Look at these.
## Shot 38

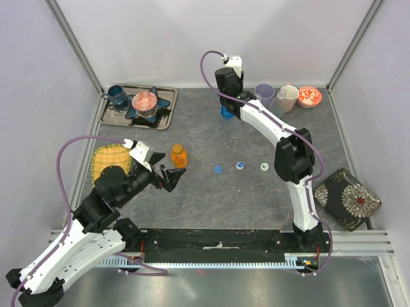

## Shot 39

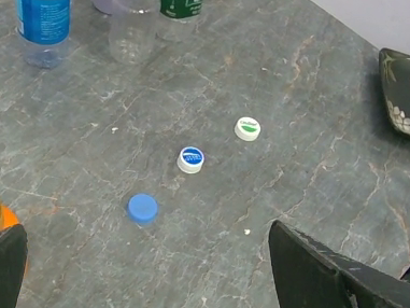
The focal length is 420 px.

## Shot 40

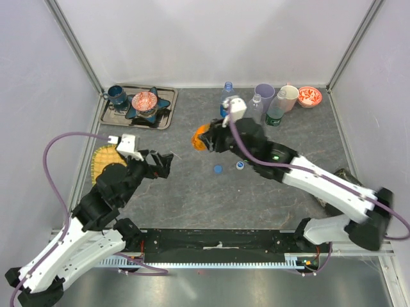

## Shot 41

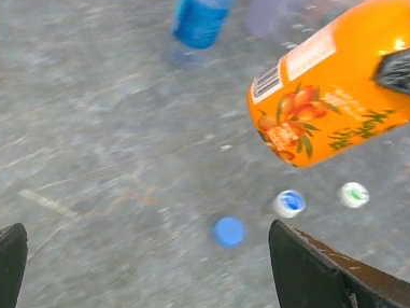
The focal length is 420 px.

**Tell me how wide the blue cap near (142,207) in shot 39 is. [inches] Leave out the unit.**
1.3

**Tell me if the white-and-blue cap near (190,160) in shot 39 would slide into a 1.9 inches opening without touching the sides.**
Yes.

